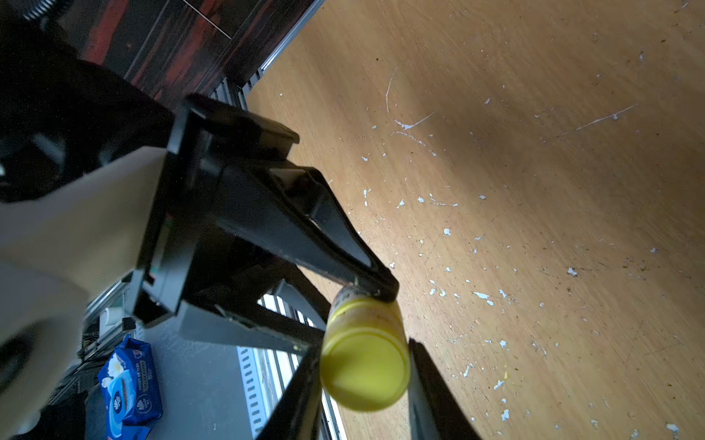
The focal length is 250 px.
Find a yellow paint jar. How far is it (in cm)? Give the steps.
Position in the image: (365, 364)
Edges: (323, 343), (409, 358)
Apparent size = √((409 - 323)² + (358 - 343)²) = 87 px
True size ≈ 2.9 cm
Depth = focal length × true size / apparent size = 250 × 2.9 / 87 = 8.3 cm
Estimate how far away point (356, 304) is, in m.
0.093
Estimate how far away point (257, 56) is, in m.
0.592
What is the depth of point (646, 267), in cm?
20.3
